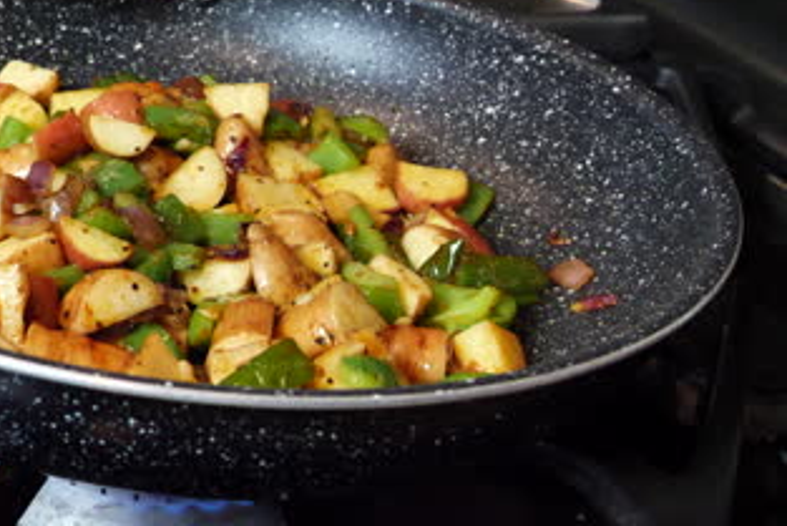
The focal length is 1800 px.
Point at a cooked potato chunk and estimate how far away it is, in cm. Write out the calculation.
Position in the image: (109, 300)
Opposite edges: (61, 313), (157, 285)
Size in pixels = sqrt((157 - 61)^2 + (313 - 285)^2) = 100 px
True size ≈ 2.8 cm
Distance = focal length * true size / size in pixels = 1800 * 2.8 / 100 = 50.4 cm
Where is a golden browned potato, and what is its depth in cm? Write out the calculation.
Position in the image: (328, 315)
Opposite edges: (280, 333), (368, 303)
Size in pixels = sqrt((368 - 280)^2 + (333 - 303)^2) = 93 px
True size ≈ 2.7 cm
Distance = focal length * true size / size in pixels = 1800 * 2.7 / 93 = 52.3 cm
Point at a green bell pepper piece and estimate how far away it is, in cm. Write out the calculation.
Position in the image: (504, 275)
Opposite edges: (456, 268), (549, 283)
Size in pixels = sqrt((549 - 456)^2 + (283 - 268)^2) = 94 px
True size ≈ 2.9 cm
Distance = focal length * true size / size in pixels = 1800 * 2.9 / 94 = 55.5 cm
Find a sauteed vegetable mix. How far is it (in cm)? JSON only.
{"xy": [159, 235], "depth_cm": 56.1}
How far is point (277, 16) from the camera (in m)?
0.664
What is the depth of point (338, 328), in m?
0.513
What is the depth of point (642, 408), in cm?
57.3
